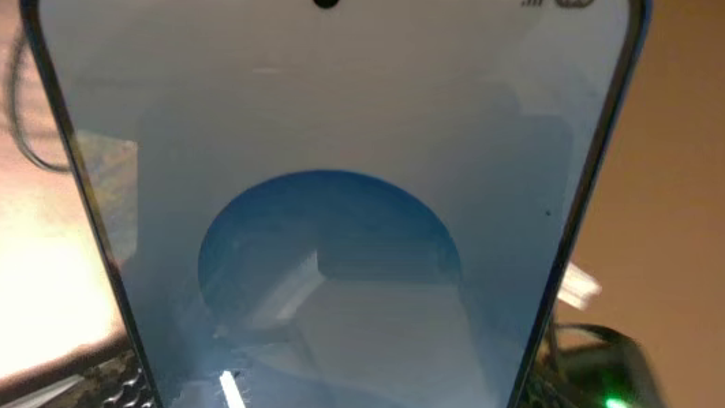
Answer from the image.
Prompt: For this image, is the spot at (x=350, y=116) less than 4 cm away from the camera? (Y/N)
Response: N

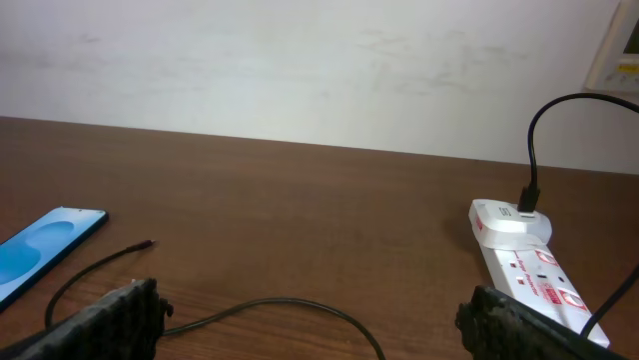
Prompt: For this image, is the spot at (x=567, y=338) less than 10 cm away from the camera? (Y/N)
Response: Y

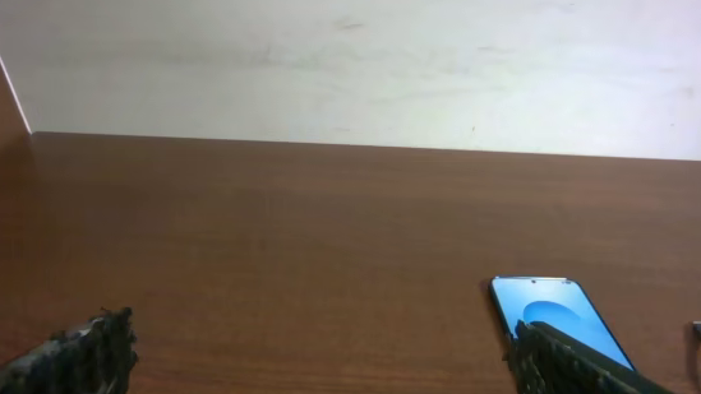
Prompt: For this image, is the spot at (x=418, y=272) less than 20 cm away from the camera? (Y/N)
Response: N

